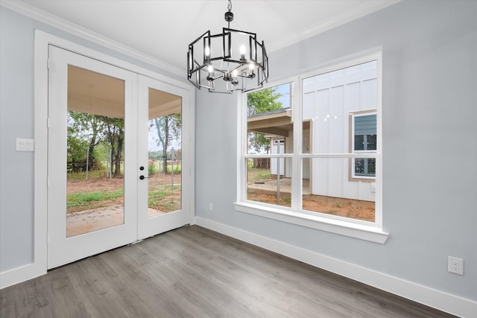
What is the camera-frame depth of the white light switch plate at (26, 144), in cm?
211.9
